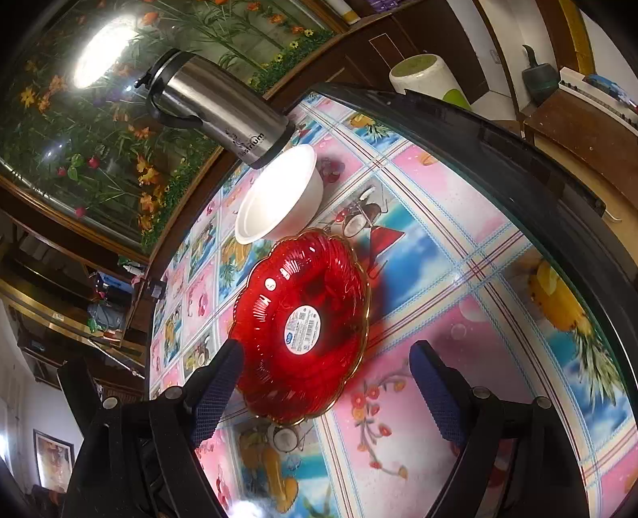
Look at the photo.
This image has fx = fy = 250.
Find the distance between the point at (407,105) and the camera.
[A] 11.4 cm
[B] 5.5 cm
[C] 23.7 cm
C

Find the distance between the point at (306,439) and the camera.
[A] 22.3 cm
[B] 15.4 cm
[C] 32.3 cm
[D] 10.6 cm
B

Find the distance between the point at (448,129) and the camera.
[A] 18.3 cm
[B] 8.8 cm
A

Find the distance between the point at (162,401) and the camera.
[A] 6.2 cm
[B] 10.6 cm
A

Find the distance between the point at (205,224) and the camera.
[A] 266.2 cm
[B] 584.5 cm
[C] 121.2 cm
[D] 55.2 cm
D

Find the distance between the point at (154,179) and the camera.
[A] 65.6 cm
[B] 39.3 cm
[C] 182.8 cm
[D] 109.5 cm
D

